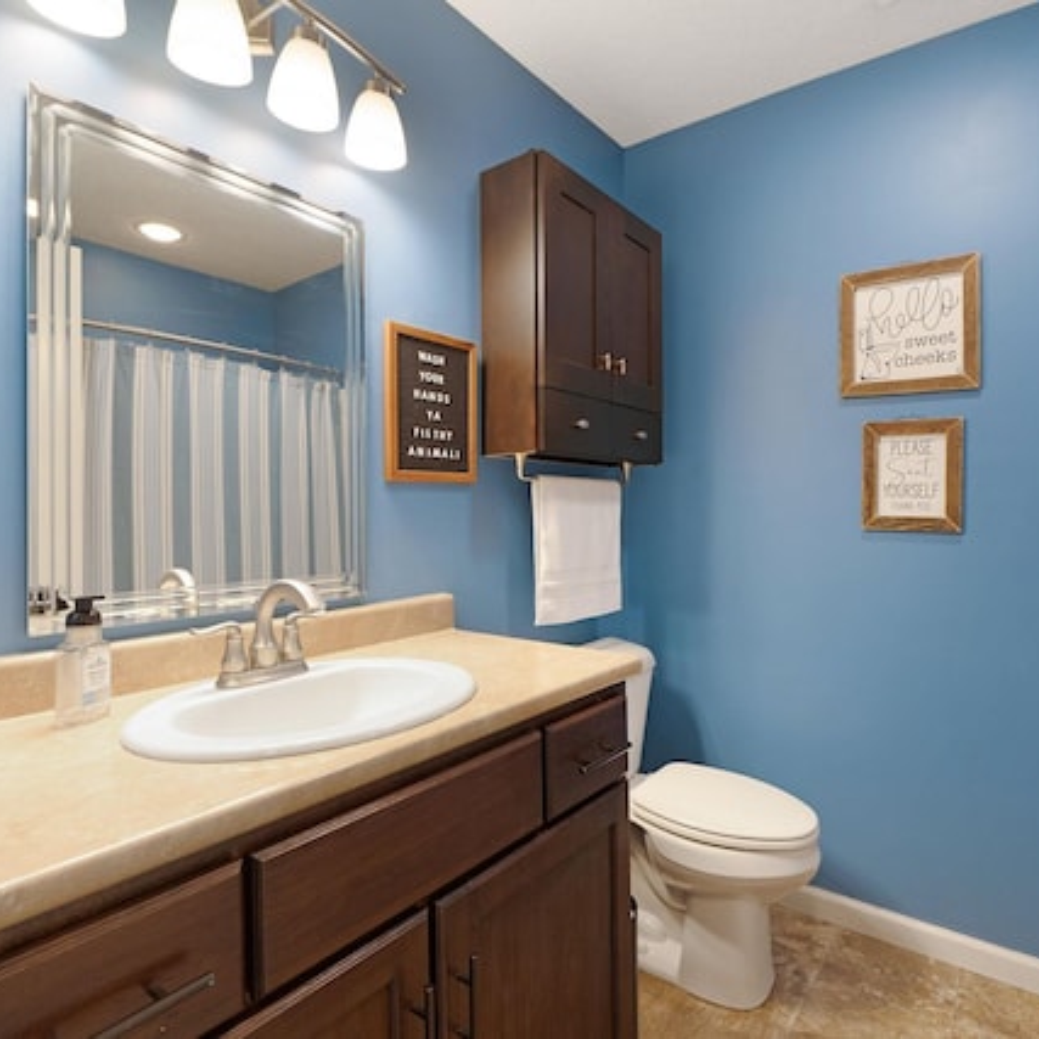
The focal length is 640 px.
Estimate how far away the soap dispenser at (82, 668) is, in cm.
89.3
